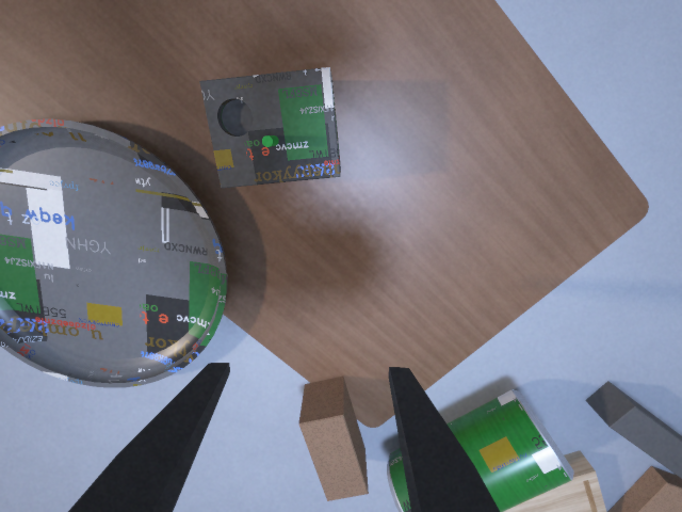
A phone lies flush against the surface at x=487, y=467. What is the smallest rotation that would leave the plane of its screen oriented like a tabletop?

41 deg

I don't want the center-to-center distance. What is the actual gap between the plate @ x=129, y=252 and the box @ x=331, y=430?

8 cm

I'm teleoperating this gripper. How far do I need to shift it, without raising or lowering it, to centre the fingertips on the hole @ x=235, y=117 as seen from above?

11 cm

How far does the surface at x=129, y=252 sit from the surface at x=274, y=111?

15 cm

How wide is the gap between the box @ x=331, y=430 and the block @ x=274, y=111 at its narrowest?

16 cm

